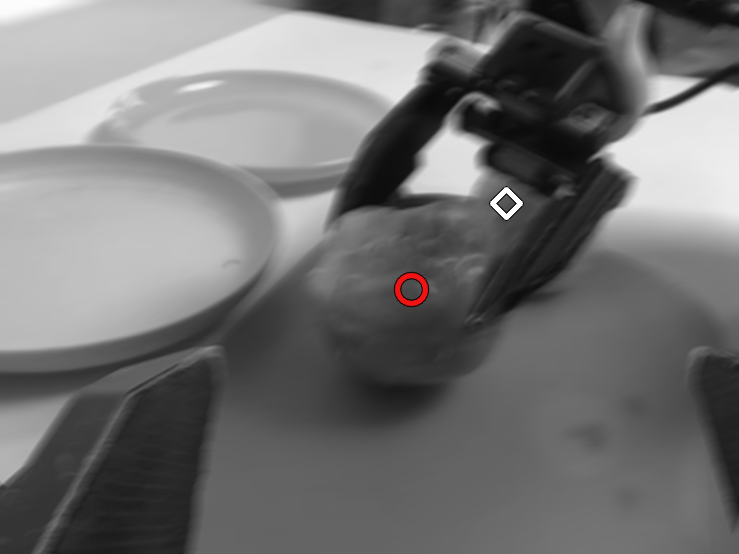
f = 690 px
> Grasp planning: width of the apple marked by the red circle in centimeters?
6.5
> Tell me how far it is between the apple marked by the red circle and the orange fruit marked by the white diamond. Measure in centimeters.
10.8
